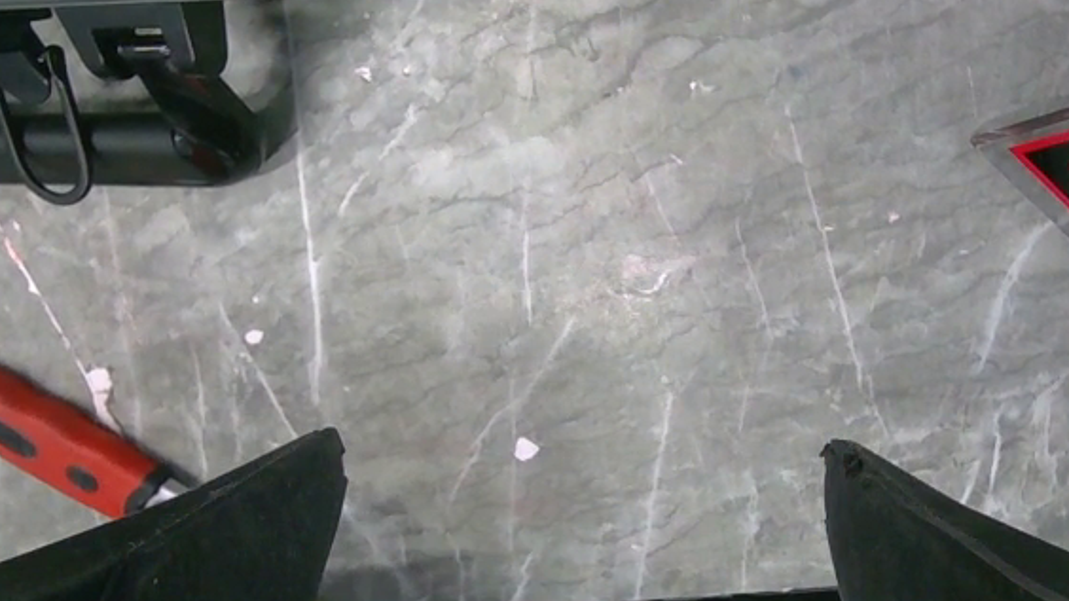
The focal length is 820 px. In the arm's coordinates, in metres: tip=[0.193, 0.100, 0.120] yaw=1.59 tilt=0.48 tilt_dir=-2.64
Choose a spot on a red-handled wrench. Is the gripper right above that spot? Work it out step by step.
Red-handled wrench: pixel (33, 427)
Where the gripper would land: (679, 252)
Gap right in the picture ≈ -0.250 m
Gap up in the picture ≈ -0.085 m
Picture right, in the arm's axes = (cos(yaw), sin(yaw)) = (cos(1.59), sin(1.59)) = (-0.019, 1.000)
Picture up, in the arm's axes = (-sin(yaw), cos(yaw)) = (-1.000, -0.019)
Move = gap right * picture right + gap up * picture up = -0.250 * (-0.019, 1.000) + (-0.085) * (-1.000, -0.019) = (0.090, -0.248) m
New position = tip + move = (0.193, 0.100) + (0.090, -0.248) = (0.283, -0.148) m
Distance to move = sqrt(0.090^2 + (-0.248)^2) = 0.264 m
Lined up (within 0.02 m)? 0.264 >= 0.02, so no
